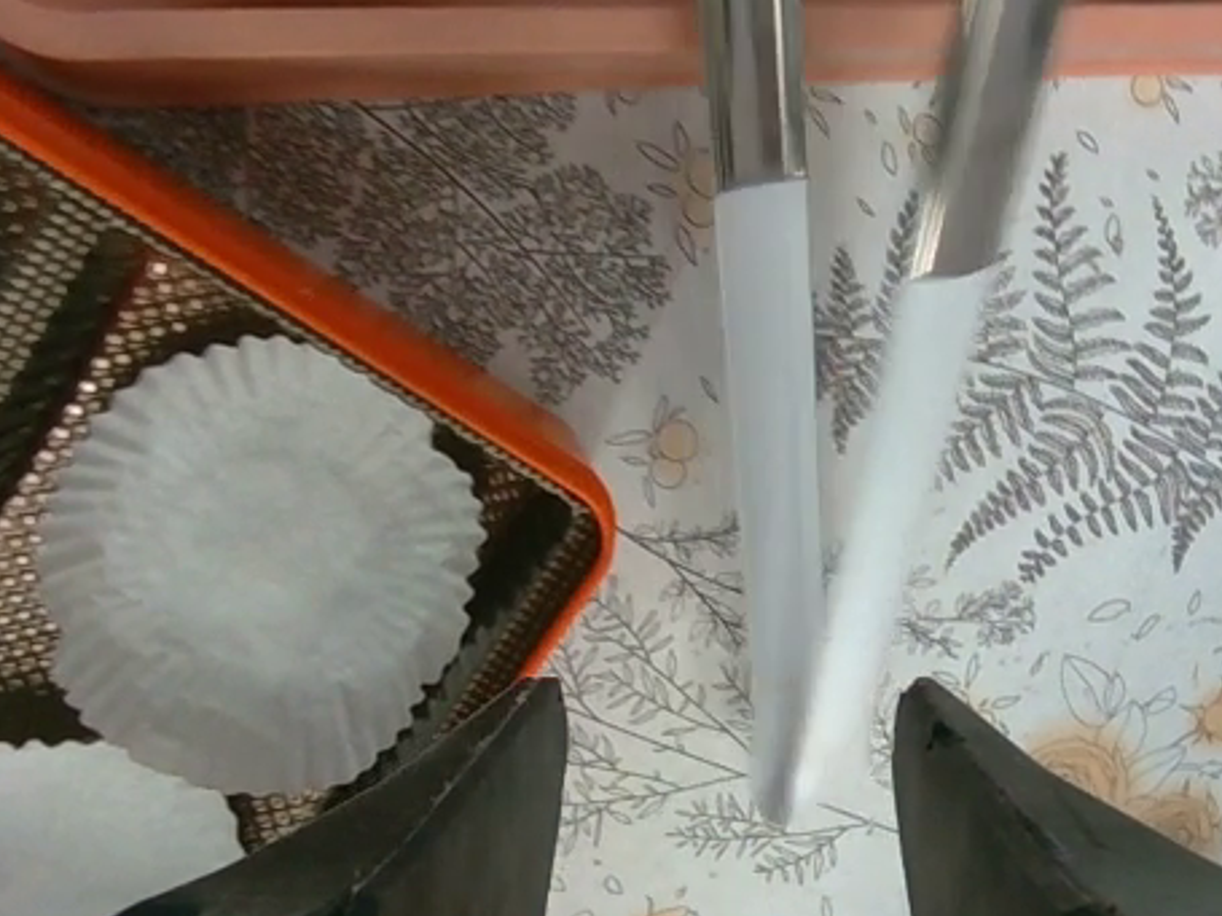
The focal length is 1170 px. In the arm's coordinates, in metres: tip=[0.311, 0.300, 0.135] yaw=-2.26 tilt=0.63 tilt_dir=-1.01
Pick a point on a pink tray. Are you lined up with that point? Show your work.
Pink tray: at (541, 4)
Going straight down, the gripper lands at: (603, 490)
Gap right in the picture ≈ -0.011 m
Gap up in the picture ≈ 0.101 m
Picture right, in the arm's axes = (cos(yaw), sin(yaw)) = (cos(-2.26), sin(-2.26)) = (-0.636, -0.772)
Picture up, in the arm's axes = (-sin(yaw), cos(yaw)) = (0.772, -0.636)
Move = gap right * picture right + gap up * picture up = -0.011 * (-0.636, -0.772) + 0.101 * (0.772, -0.636) = (0.085, -0.056) m
Target = tip + move = (0.311, 0.300) + (0.085, -0.056) = (0.396, 0.244) m
Distance to move = sqrt(0.085^2 + (-0.056)^2) = 0.102 m
Lined up (within 0.02 m)? 0.102 >= 0.02, so no
